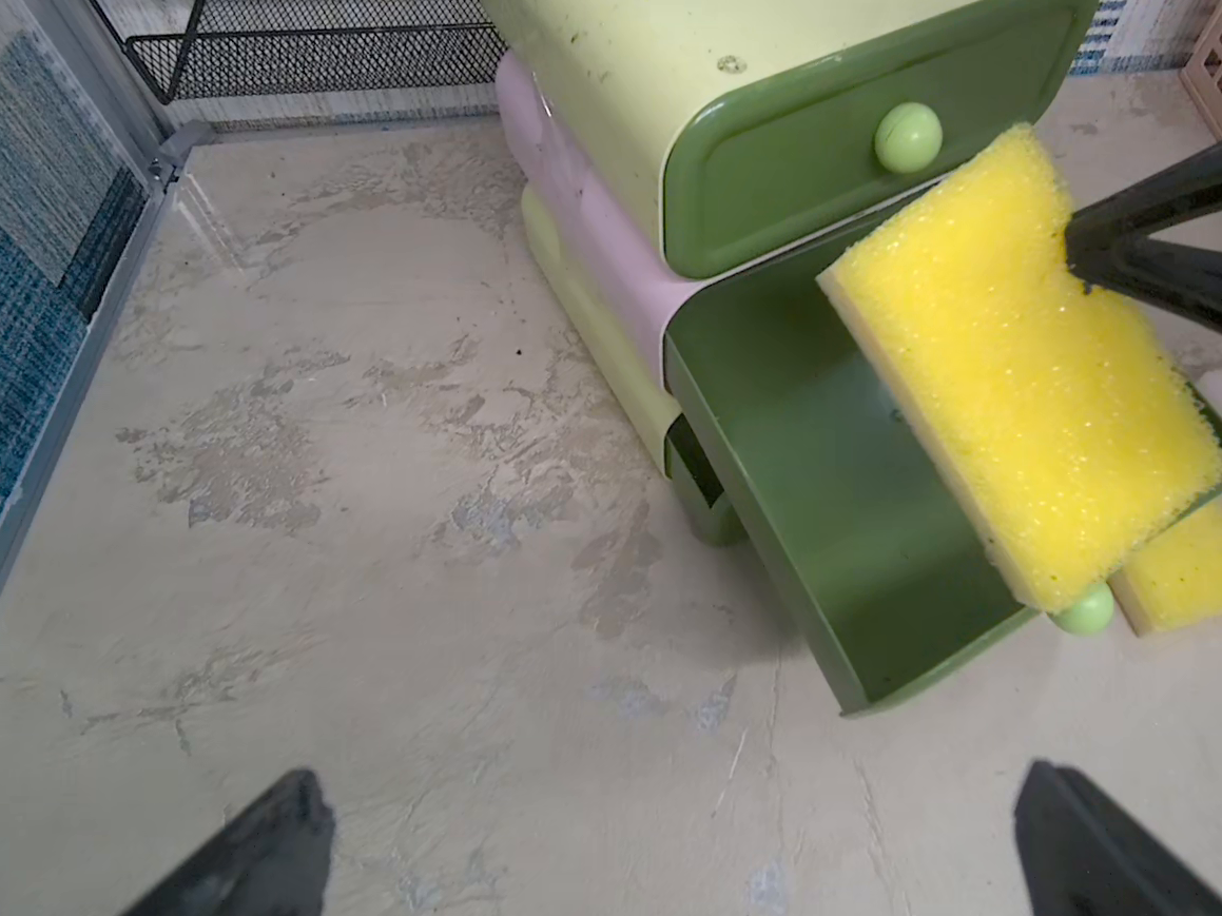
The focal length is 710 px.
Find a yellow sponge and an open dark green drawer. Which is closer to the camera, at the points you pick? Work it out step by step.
Yellow sponge: pixel (1020, 383), depth: about 19.7 cm
Open dark green drawer: pixel (811, 471), depth: about 31.4 cm
Comparison: 19.7 < 31.4
Answer: yellow sponge
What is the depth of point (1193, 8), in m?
0.610
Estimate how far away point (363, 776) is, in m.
0.320
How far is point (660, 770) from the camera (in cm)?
32.1
